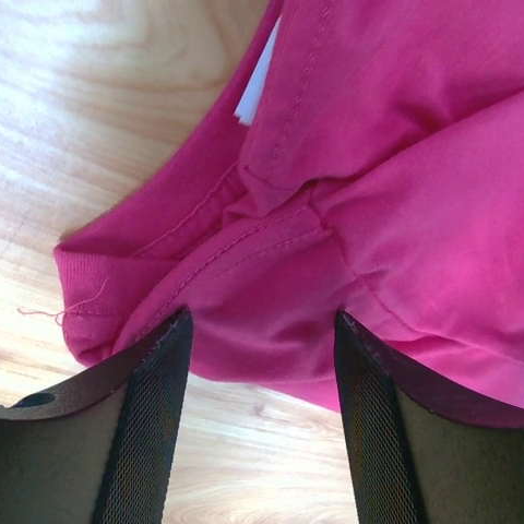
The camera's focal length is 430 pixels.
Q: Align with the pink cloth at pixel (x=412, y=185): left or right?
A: right
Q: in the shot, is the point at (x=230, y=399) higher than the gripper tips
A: no
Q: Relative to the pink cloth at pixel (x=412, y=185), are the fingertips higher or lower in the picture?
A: lower
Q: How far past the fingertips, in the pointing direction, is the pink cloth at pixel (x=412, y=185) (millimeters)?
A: 24 mm
